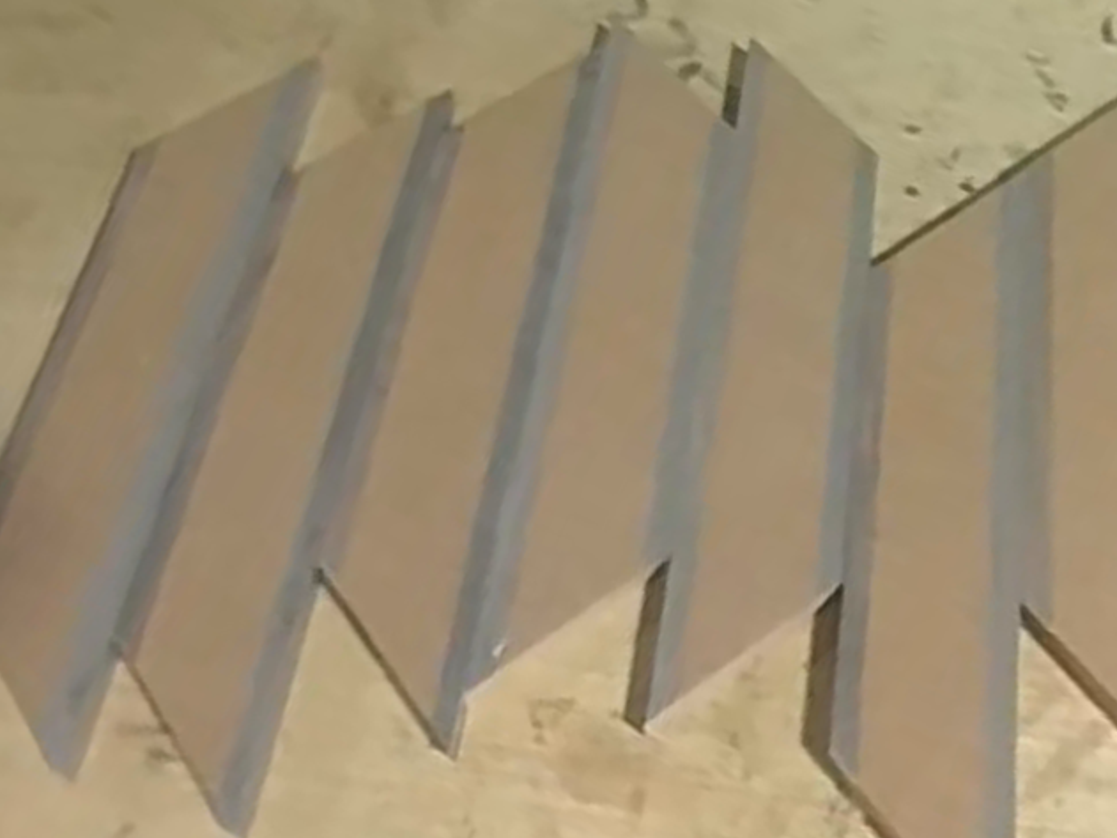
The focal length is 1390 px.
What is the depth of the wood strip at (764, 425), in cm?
39.7
